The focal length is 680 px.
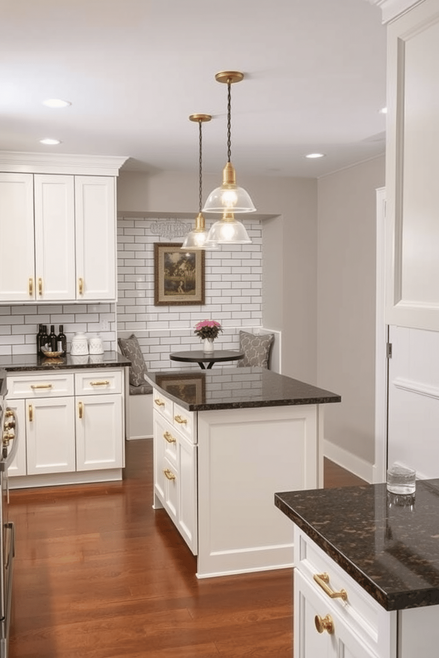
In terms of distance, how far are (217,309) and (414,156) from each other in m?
5.32

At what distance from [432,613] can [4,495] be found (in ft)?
6.98

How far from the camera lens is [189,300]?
7.04 m

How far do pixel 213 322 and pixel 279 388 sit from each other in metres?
2.40

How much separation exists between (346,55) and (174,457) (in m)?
2.31

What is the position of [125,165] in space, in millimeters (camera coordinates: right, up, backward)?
(-781, 1364, -5699)

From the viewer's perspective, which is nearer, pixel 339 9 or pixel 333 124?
pixel 339 9

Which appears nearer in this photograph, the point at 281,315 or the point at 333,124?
the point at 333,124

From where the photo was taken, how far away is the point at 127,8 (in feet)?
8.19

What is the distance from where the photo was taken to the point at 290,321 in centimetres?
643

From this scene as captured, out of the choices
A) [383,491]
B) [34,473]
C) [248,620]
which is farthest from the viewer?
[34,473]

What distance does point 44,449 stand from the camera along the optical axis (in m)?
5.17

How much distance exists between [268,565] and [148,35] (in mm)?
2631

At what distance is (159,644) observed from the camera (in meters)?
2.89

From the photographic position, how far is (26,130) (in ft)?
14.8

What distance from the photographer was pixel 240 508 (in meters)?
3.53

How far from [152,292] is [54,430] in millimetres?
2175

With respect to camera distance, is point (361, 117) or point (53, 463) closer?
point (361, 117)

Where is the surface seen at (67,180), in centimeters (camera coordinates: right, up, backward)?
(-120, 118, -542)

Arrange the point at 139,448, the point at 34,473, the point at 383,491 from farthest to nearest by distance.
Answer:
the point at 139,448 > the point at 34,473 > the point at 383,491

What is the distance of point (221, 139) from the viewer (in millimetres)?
4730

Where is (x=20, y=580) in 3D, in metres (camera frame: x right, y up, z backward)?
(-1.03, -1.31, -3.54)

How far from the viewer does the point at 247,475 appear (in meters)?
3.53
